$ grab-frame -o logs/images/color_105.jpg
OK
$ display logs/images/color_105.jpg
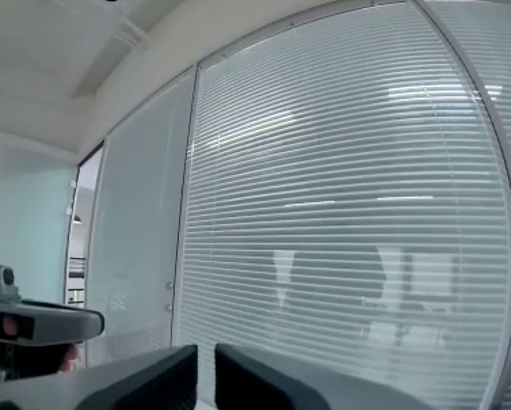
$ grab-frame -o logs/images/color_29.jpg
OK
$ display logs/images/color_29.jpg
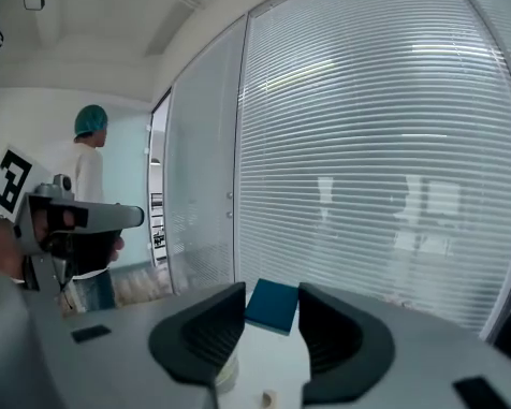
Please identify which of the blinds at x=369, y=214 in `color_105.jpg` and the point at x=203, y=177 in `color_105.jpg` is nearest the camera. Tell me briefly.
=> The blinds at x=369, y=214 in `color_105.jpg` is in front.
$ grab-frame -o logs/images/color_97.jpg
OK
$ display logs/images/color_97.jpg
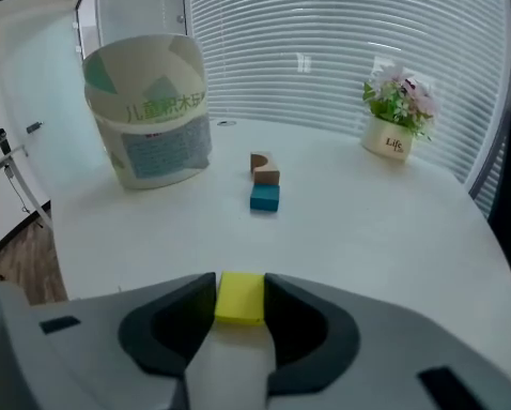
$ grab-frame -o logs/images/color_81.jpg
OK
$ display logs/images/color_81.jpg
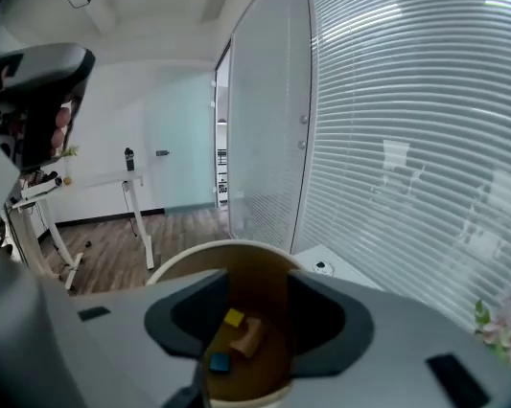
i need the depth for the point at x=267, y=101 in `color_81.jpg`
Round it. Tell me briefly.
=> Depth: 27 inches.
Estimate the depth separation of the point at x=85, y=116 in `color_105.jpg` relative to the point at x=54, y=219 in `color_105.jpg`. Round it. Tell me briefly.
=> Roughly 16 inches farther from the camera.
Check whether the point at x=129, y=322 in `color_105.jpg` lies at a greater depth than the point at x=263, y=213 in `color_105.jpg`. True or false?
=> True.
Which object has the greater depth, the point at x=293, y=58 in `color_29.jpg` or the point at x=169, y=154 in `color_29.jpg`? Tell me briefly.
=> That's the point at x=169, y=154 in `color_29.jpg`.
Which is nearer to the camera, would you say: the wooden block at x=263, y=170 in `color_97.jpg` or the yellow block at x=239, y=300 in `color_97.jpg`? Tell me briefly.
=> That would be the yellow block.
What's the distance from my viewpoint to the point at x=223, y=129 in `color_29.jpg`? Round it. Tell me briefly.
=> 33 inches.
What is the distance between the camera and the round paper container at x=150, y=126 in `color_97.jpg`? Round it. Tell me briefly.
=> It's roughly 6 inches from the lens.
